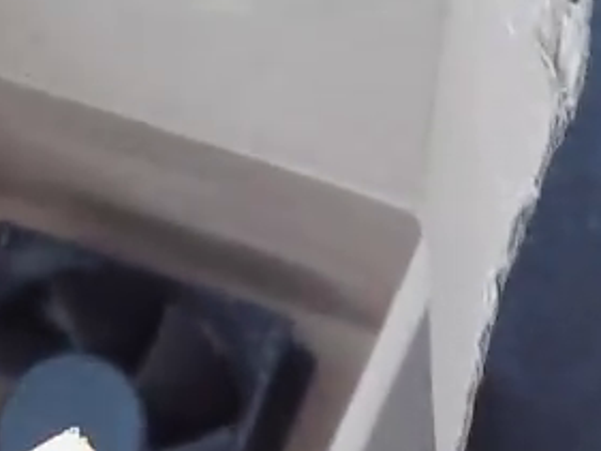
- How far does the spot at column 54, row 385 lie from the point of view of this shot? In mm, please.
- Approximately 293 millimetres.
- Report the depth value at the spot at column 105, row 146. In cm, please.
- 27.8 centimetres from the camera.
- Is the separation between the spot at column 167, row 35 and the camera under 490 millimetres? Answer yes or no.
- yes
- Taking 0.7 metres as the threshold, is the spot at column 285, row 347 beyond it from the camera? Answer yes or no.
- no
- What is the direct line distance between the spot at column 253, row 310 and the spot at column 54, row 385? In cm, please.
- The distance is about 5.6 centimetres.
